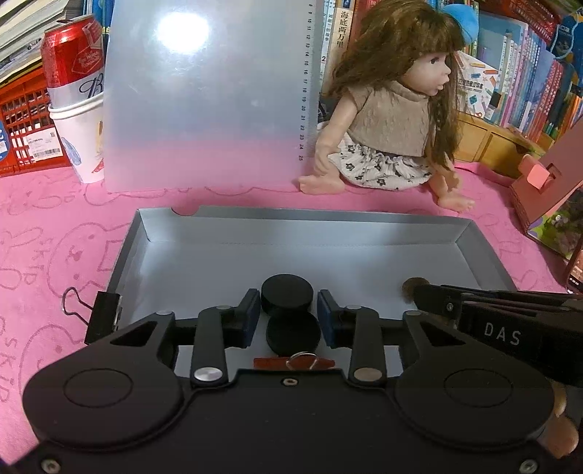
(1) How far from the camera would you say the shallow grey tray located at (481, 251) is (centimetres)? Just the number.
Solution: 21.2
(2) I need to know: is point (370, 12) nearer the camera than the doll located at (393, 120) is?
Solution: Yes.
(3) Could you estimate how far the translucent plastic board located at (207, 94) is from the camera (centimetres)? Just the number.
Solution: 23.2
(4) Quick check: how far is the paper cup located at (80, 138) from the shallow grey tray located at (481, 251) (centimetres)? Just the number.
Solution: 40.7
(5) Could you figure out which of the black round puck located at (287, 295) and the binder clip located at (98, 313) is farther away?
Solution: black round puck
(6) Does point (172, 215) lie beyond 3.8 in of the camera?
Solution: Yes.
